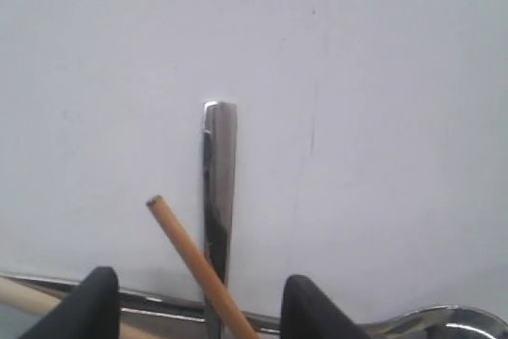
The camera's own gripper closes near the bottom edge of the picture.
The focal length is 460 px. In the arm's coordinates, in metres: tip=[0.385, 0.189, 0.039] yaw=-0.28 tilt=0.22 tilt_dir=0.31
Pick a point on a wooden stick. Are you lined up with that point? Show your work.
Wooden stick: pixel (223, 302)
Spot straight below the gripper: (183, 275)
Offset right in the image ≈ 0.011 m
Offset up in the image ≈ -0.005 m
Image right, in the arm's axes = (cos(yaw), sin(yaw)) = (cos(-0.28), sin(-0.28)) = (0.961, -0.276)
Image up, in the arm's axes = (-sin(yaw), cos(yaw)) = (0.276, 0.961)
Move = offset right × image right + offset up × image up = 0.011 × (0.961, -0.276) + (-0.005) × (0.276, 0.961) = (0.009, -0.008) m
Target = tip + move = (0.385, 0.189) + (0.009, -0.008) = (0.394, 0.181) m
Distance to move = √(0.009² + (-0.008)²) = 0.012 m
Lined up (within 0.02 m)? 0.012 < 0.02, so yes
